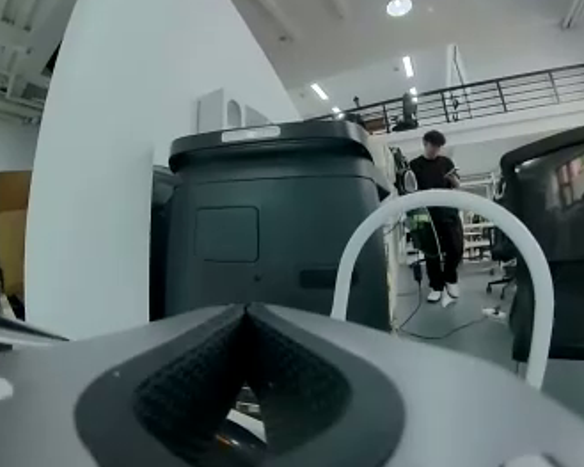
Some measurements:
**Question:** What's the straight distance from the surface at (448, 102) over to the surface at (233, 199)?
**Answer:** 6917 mm

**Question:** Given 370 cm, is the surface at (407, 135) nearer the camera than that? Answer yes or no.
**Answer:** no

